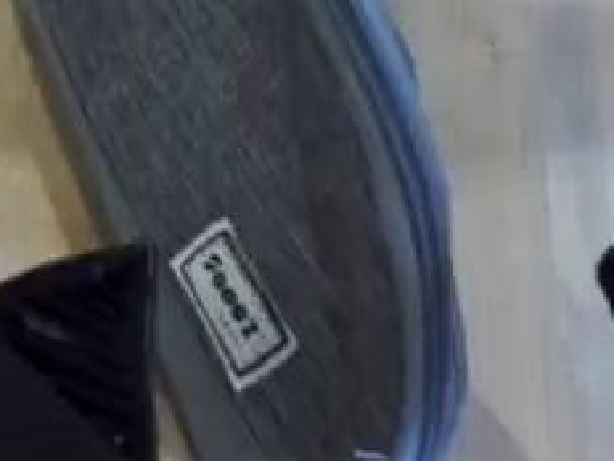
How far off is the spot at (250,353) from whoever took this picture? Tell me briefly.
About 0.224 m.
Range to the spot at (276,215)? Tell me briefly.
Maybe 0.215 m.
Find the depth of the spot at (366,398). Tell me briefly.
It's 0.204 m away.
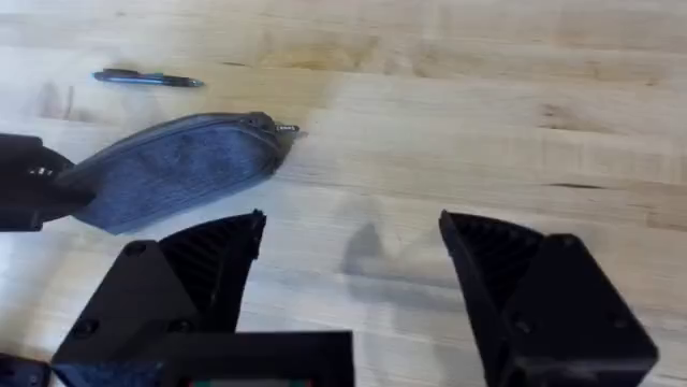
How far off is the spot at (62,110) from whoever took this picture? Tell me briefly.
About 0.498 m.
Range to the spot at (523,145)? Tell me briefly.
Maybe 0.413 m.
Find the depth of the spot at (322,226). Tell me briefly.
It's 0.435 m away.
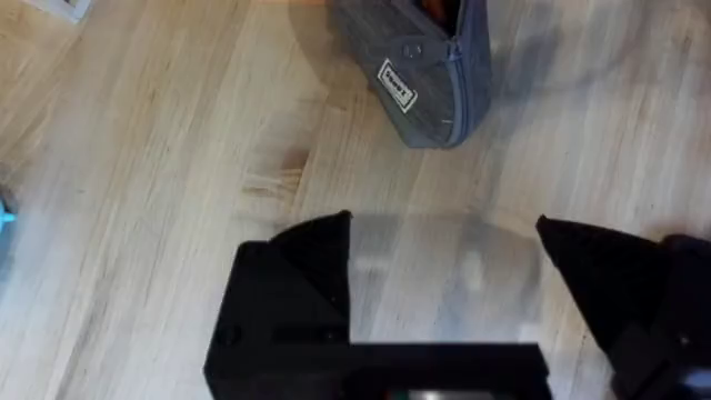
How far off is the spot at (646,31) from whoever took this picture? Tell me briefly.
About 0.339 m.
Range to the spot at (128,239)? Tell me briefly.
Maybe 0.339 m.
Find the depth of the spot at (334,62). Tell me briefly.
It's 0.348 m away.
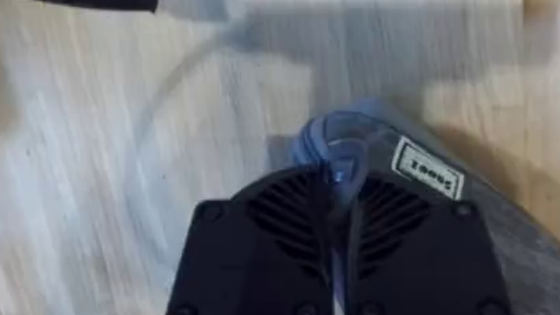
How far off is the spot at (167,80) from whoever took this picture? Tell me briefly.
About 0.273 m.
Range to the spot at (423,91)? Tell me briefly.
Maybe 0.257 m.
Find the depth of the spot at (118,103). Tell me briefly.
It's 0.280 m away.
